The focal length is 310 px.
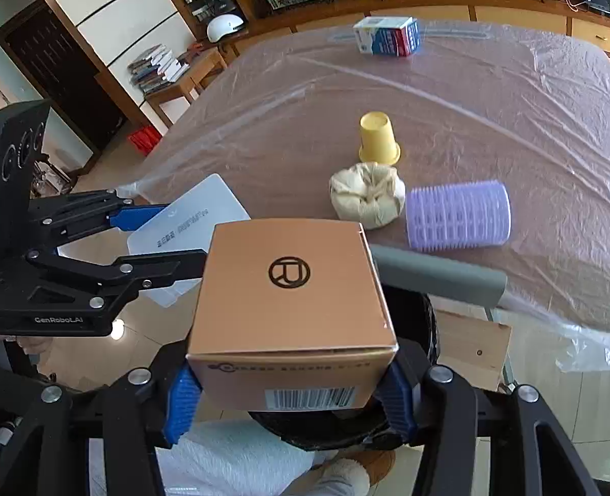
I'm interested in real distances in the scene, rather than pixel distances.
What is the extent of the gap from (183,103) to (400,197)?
86.94 inches

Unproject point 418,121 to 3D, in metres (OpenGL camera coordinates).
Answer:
(0.113, 0.123, -0.277)

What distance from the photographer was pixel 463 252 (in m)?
0.20

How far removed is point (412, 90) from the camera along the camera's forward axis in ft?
1.00

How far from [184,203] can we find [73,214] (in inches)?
3.14

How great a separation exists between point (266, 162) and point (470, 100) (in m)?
0.23

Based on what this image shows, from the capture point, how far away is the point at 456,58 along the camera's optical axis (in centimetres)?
31.6

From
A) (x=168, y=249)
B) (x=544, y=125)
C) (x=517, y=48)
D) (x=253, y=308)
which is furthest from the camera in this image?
(x=517, y=48)

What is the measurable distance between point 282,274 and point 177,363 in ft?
0.13

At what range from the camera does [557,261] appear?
0.544 feet

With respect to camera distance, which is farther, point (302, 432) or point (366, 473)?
point (366, 473)

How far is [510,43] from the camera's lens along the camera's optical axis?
0.30 meters

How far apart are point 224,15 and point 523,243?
2323 mm

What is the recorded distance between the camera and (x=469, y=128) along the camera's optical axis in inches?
9.88

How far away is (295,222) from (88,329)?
0.11 m

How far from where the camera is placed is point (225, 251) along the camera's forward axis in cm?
10.0

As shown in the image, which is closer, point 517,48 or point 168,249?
point 168,249

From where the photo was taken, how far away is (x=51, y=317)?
105 mm

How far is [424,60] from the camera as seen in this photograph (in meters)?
0.33

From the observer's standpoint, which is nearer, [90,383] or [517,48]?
[517,48]

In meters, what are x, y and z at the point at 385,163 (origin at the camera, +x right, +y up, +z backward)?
(0.069, 0.071, -0.253)

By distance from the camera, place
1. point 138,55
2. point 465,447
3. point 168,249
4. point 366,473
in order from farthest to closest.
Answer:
point 138,55
point 366,473
point 168,249
point 465,447

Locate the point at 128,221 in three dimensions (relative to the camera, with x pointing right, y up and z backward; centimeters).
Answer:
(-12.1, 1.8, -19.1)
